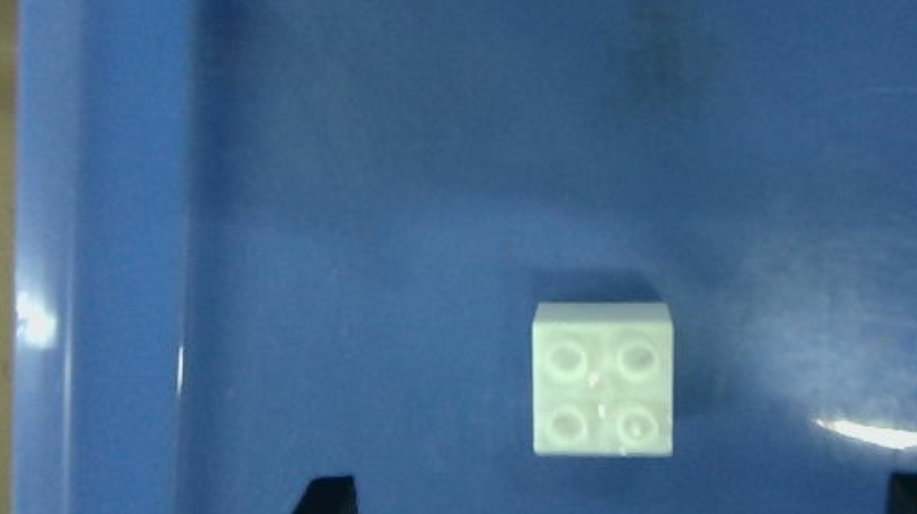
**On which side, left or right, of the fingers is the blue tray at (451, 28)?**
Left, judging by the image.

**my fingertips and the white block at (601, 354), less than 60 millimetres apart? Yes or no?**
yes

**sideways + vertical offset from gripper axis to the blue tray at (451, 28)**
It's 38 millimetres to the left and 87 millimetres up.

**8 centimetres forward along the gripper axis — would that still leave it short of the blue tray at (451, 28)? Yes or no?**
no

